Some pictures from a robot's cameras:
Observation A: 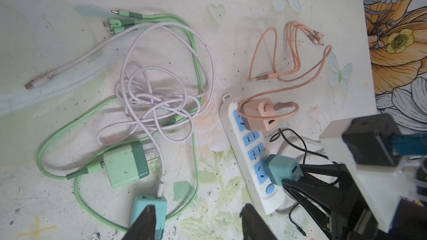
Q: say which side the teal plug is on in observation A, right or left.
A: right
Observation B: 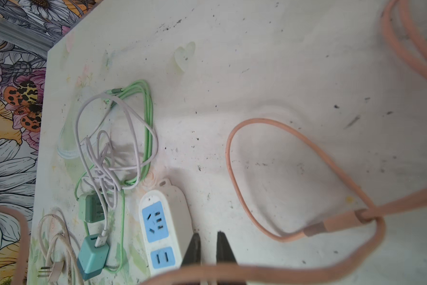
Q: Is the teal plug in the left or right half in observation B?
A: left
